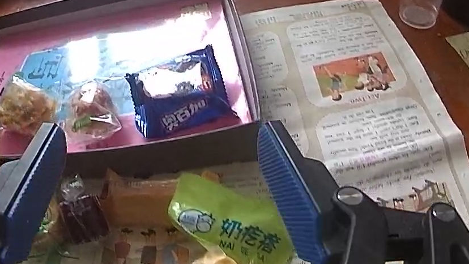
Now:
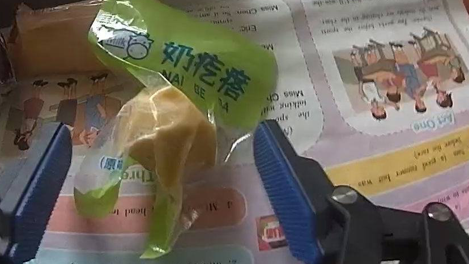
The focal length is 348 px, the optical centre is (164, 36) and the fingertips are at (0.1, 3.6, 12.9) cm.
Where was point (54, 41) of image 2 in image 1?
[139, 206]
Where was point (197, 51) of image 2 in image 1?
[244, 225]
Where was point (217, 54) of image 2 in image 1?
[258, 225]
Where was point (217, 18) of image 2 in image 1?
[261, 188]
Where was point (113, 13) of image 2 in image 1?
[186, 195]
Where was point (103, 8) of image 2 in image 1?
[178, 190]
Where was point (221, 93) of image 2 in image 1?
[260, 250]
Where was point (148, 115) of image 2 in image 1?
out of view
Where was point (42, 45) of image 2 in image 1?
[130, 208]
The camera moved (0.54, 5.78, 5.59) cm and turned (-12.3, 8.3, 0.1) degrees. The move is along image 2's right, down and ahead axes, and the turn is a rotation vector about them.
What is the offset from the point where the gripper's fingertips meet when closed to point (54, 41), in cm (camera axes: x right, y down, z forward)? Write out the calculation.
Match in image 1: (139, 206)
Lens distortion: too large to triangulate
Estimated depth: about 14.9 cm
Right of the camera: about -4.9 cm
Down from the camera: about 0.2 cm
From the fingertips = (right, down, depth) - fingertips = (-4.9, 0.2, 14.9) - (0.1, 3.6, 12.9) = (-5.0, -3.4, 2.0) cm
Between the fingers? no
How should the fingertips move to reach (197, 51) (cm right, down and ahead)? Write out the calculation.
Match in image 1: (244, 225)
Lens distortion: too large to triangulate
Estimated depth: about 13.0 cm
Right of the camera = (x - centre x) * depth / focal length = (197 - 164) * 13.0 / 348 = 1.2 cm
Down from the camera = (y - centre y) * depth / focal length = (51 - 36) * 13.0 / 348 = 0.6 cm
From the fingertips = (right, down, depth) - fingertips = (1.2, 0.6, 13.0) - (0.1, 3.6, 12.9) = (1.1, -3.0, 0.1) cm
Between the fingers? no
